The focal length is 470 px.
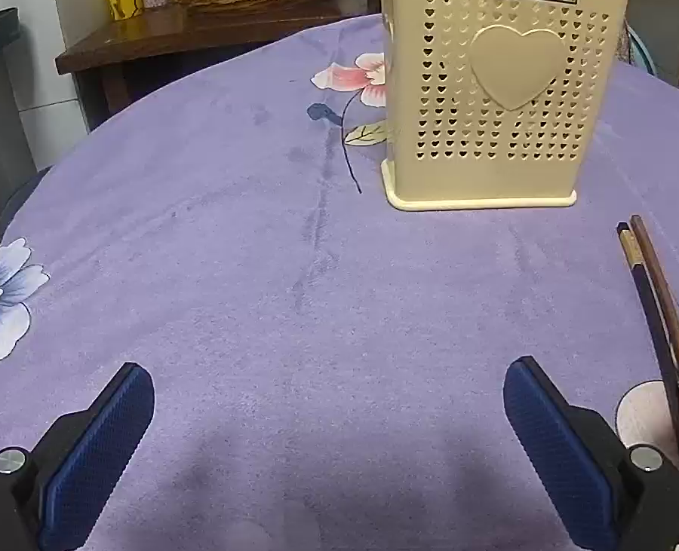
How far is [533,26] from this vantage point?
198 mm

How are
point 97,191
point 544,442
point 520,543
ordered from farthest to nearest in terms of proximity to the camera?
point 97,191
point 520,543
point 544,442

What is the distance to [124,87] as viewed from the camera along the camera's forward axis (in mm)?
769

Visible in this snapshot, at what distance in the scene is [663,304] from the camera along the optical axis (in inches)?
8.29

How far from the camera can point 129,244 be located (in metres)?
0.26

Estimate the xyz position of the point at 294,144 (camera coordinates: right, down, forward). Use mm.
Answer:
(-34, -100, 343)

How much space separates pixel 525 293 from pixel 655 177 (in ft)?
0.66

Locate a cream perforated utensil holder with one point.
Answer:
[505, 92]

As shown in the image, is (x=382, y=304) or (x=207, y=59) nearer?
(x=382, y=304)

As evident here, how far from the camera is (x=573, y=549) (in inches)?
5.30

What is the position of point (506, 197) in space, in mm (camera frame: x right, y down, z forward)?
(107, -48, 280)

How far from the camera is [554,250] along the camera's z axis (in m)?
0.25

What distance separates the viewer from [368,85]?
0.43 m

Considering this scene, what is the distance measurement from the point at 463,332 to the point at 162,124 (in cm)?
32.5

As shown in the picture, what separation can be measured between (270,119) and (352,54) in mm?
186

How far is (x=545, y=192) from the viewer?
0.915 ft

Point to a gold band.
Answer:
[633, 251]

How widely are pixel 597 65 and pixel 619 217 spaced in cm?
10.8

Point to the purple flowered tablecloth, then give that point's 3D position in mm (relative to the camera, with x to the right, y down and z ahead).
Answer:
[290,258], at (-27, -9, 252)
